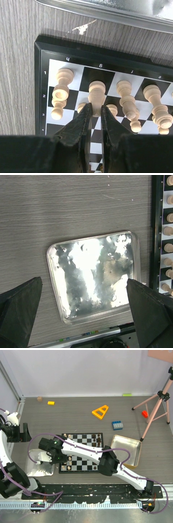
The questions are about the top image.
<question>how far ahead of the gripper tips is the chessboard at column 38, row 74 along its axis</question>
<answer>Approximately 3.0 centimeters.</answer>
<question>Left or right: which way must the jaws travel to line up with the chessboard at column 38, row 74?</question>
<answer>Left.</answer>
